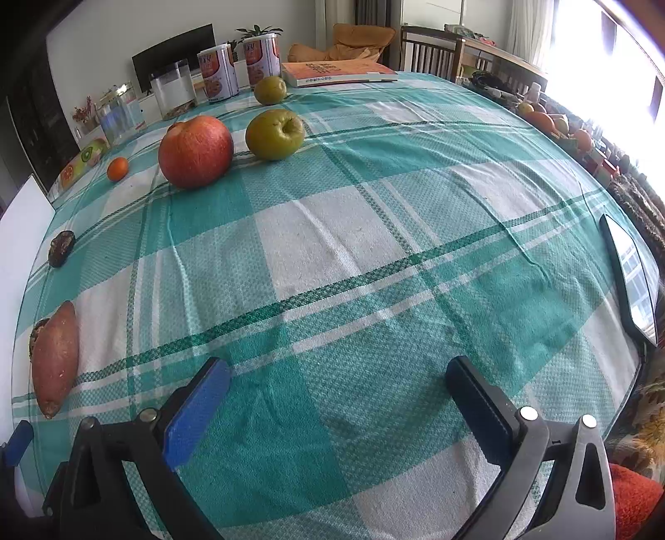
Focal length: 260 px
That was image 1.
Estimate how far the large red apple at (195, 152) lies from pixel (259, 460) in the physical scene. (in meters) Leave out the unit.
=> 0.197
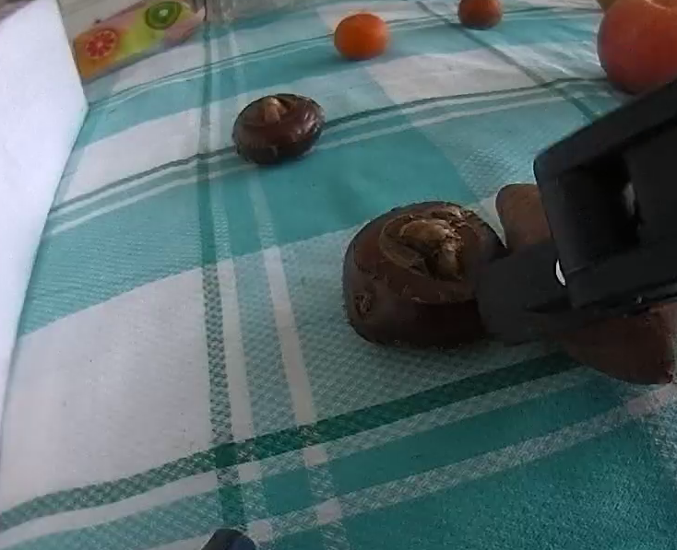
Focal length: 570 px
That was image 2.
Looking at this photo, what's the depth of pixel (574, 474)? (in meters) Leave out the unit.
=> 0.109
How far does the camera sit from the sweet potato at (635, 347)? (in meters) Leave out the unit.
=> 0.104
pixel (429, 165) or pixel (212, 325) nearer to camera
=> pixel (212, 325)
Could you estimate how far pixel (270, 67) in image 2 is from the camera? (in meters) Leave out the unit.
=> 0.356
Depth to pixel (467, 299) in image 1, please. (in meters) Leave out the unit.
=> 0.122
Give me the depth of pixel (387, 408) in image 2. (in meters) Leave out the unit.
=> 0.134
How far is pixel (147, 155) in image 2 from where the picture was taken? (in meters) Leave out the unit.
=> 0.282
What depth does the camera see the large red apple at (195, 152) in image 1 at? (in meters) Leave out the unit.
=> 0.150
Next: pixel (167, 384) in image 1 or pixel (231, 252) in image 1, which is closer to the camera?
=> pixel (167, 384) in image 1
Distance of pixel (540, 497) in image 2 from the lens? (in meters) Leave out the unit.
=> 0.107
